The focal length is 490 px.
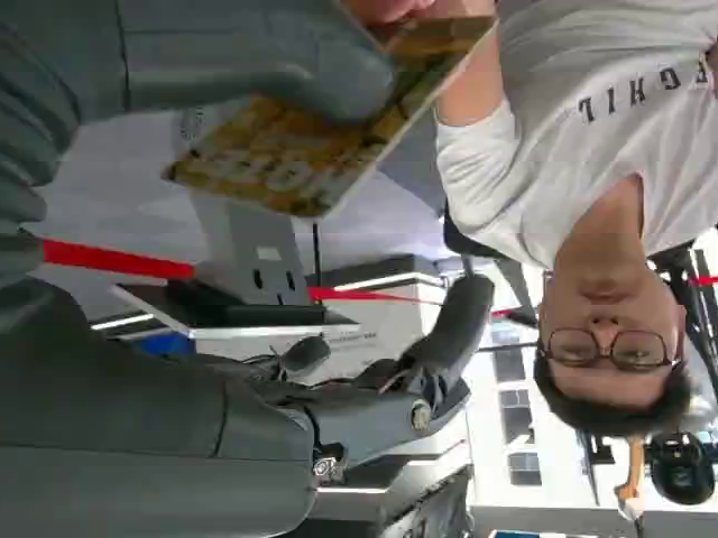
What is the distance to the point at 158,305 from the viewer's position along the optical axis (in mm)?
969

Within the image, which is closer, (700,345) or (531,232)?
(531,232)

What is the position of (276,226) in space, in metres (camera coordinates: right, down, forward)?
(-0.197, -0.100, 1.169)

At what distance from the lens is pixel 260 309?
1051 millimetres

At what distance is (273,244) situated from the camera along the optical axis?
114.5 cm

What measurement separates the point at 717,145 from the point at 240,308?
34.53 inches

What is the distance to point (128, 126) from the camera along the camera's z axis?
7.081 ft

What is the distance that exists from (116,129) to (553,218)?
208.9 centimetres

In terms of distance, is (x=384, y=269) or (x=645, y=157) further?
(x=384, y=269)

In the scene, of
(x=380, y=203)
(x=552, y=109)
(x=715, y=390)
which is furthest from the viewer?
(x=380, y=203)

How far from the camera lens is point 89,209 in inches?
119.79

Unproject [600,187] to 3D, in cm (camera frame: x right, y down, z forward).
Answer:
(34.1, -11.5, 67.5)

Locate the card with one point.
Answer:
[328, 133]

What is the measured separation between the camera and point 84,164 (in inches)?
97.32

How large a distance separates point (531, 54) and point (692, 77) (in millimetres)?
233

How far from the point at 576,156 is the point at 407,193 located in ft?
9.211

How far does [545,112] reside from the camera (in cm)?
65.7

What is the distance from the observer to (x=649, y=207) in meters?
0.708
